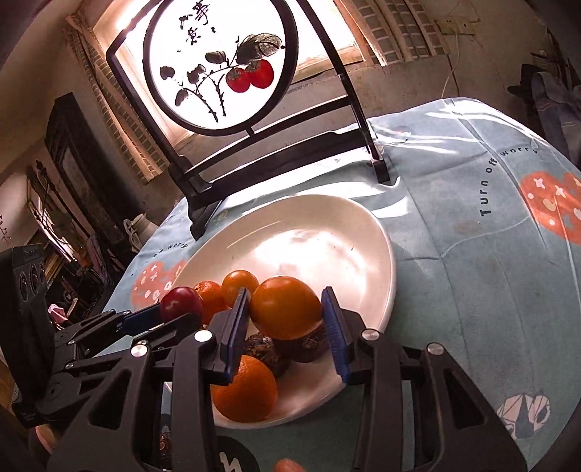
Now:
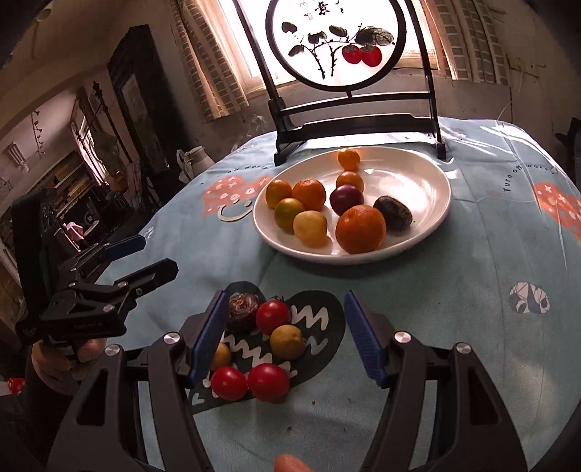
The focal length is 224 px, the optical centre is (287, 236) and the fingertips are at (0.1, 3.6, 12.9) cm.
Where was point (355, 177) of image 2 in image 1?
[246, 277]
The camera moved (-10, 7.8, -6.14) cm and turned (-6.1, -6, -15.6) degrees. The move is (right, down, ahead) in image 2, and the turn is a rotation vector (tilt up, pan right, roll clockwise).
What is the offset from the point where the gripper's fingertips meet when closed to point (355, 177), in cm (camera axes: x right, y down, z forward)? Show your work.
Same point in image 1: (246, 277)
Lens distortion: small
With the camera's turn undone = (246, 277) rotated by (6.1, 6, 15.6) degrees = (264, 244)
Disparity in x = 264 - 355 = -91 px
Pixels from centre = 264 - 287 = -23 px
Depth = (focal length × move right - pixels from centre × move ahead) / disparity = (224 × (-10) - (-23) × (-6.14)) / (-91) = (-2240 - 141.22) / (-91) = -2381.22 / (-91) = 26.2 cm
Right of the camera ≈ 8.4 cm
Down from the camera ≈ -7.4 cm
From the fingertips = (right, down, depth) - fingertips = (8.4, -7.4, 26.2) - (0.1, 3.6, 12.9) = (8.3, -11.0, 13.3) cm
Between the fingers? no
